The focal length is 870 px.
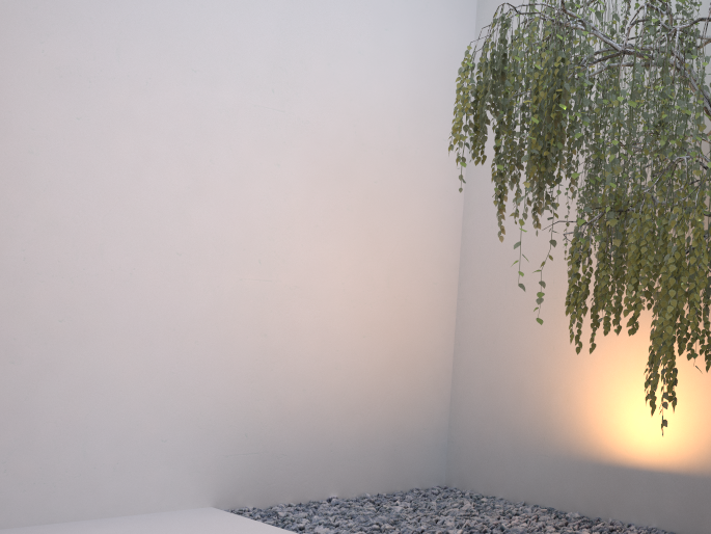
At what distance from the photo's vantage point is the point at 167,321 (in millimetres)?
4429

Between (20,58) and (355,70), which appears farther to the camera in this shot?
(355,70)

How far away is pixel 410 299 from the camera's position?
524 centimetres

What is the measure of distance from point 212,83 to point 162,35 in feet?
0.97

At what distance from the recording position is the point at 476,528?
407cm

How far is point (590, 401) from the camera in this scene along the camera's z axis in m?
4.46

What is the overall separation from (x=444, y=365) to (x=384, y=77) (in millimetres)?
1734

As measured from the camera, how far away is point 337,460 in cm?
492

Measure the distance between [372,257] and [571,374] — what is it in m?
1.33

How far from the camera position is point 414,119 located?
17.4 feet

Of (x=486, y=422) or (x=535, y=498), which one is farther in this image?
(x=486, y=422)

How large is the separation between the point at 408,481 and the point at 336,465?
1.70ft

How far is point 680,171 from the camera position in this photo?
2.61 metres

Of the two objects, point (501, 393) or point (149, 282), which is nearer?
point (149, 282)

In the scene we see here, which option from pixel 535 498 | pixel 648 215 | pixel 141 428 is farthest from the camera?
pixel 535 498

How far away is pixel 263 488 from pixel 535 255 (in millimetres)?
1900

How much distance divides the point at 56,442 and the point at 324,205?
1.71 m

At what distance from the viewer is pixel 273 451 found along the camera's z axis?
471 cm

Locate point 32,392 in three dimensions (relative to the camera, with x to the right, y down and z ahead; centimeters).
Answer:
(-130, 54, 410)

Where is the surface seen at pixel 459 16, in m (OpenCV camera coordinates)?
(0.61, -1.55, 5.52)

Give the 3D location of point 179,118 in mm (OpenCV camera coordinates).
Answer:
(-804, -687, 4498)

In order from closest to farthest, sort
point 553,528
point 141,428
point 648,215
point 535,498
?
point 648,215 < point 553,528 < point 141,428 < point 535,498

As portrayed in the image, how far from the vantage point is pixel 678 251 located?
2.21 m
